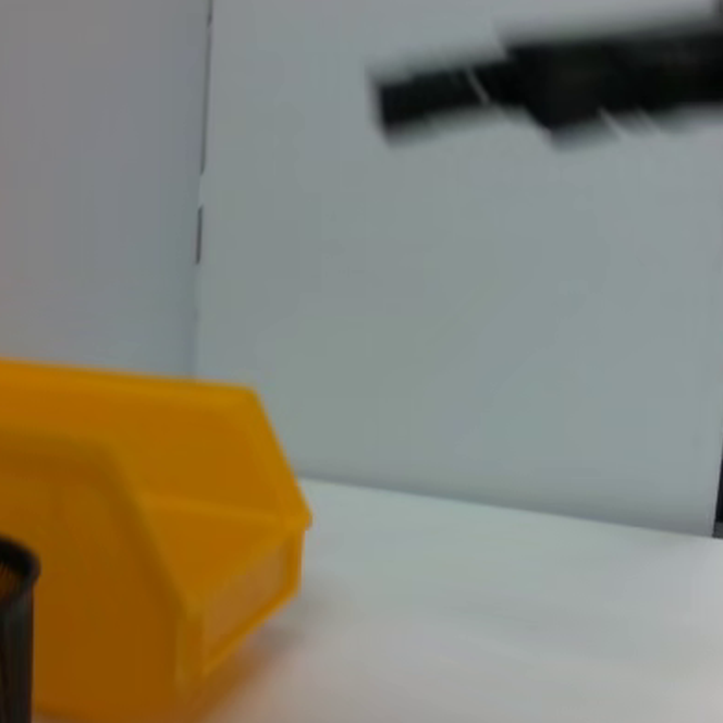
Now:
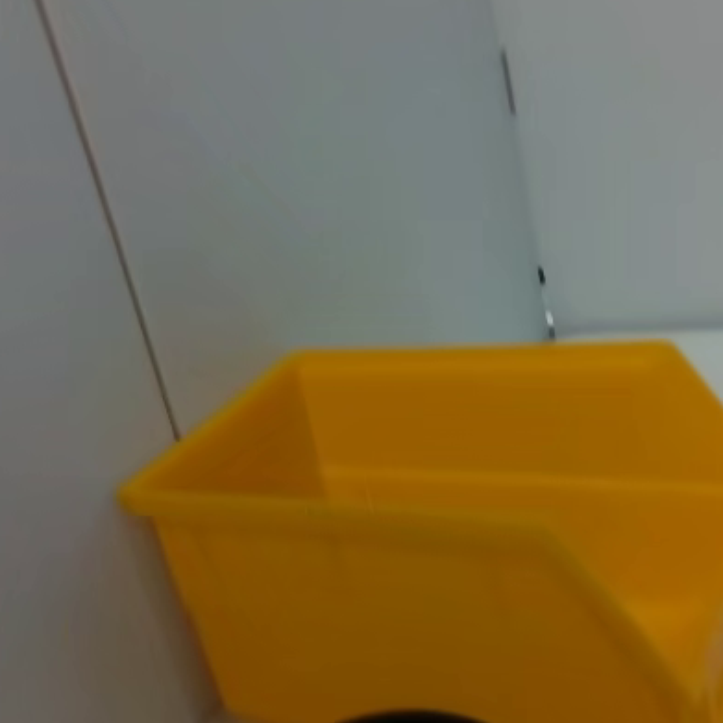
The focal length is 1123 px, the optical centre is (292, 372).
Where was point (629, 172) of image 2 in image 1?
[279, 332]
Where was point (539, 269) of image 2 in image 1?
hidden
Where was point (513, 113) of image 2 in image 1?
[197, 261]
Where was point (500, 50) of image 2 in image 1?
[197, 206]
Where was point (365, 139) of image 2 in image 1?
[59, 213]
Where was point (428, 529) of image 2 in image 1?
[9, 444]
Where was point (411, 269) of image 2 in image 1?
[73, 341]
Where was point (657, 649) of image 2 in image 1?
[168, 565]
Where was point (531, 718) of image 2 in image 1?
[56, 639]
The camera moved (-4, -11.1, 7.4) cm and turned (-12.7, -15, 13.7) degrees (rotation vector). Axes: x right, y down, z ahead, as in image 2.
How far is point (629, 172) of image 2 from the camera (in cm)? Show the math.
In image 1: (279, 332)
Lens distortion: small
Without the rotation = (279, 332) rotated by (12.7, 15, -13.7) degrees = (541, 40)
Parallax in y = 40 − 172 = -132 px
Pixels from centre = 40 − 372 = -332 px
Depth = (focal length × move down − pixels from centre × move ahead) / parallax = (1123 × (-11.1) − (-332) × 7.4) / (-132) = (-12465.3 − (-2456.8)) / (-132) = -10008.5 / (-132) = 75.8 cm
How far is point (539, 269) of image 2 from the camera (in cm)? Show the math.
In image 1: hidden, so can't triangulate
Estimated depth ≈ 81.4 cm
